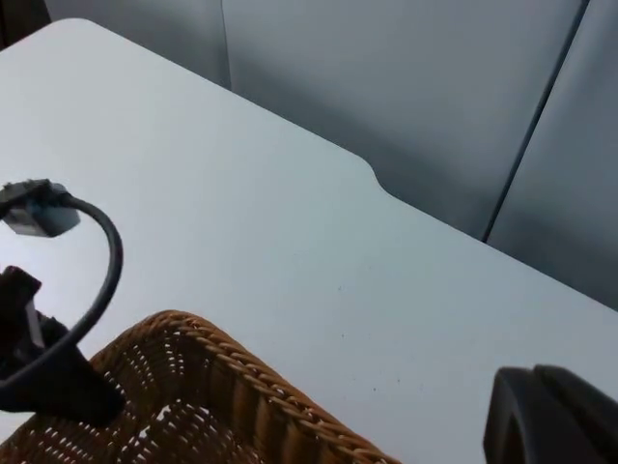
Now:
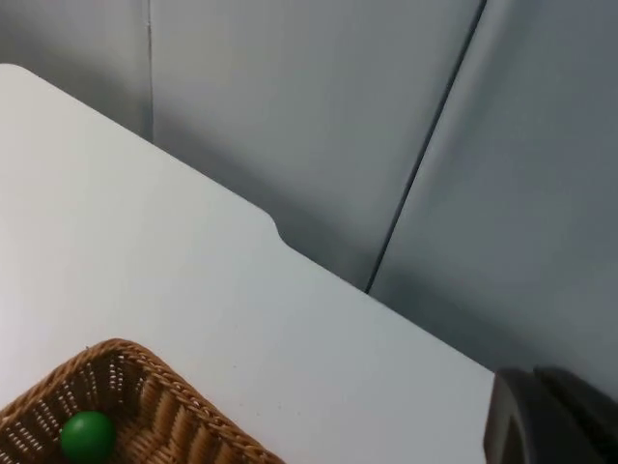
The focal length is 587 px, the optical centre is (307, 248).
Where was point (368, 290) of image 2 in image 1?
[487, 236]
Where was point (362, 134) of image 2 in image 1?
[477, 51]
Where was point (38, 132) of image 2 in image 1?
[111, 87]
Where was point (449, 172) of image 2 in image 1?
[593, 88]
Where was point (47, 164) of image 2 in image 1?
[123, 121]
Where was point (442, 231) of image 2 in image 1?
[582, 163]
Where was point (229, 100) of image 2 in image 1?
[312, 28]
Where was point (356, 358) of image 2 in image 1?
[480, 320]
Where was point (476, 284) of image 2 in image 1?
out of view
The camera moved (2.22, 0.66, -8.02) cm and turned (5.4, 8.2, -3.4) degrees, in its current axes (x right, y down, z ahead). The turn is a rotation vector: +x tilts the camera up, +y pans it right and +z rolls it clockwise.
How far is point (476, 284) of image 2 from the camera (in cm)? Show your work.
In image 1: out of view, so can't triangulate
Depth ≈ 67.0 cm
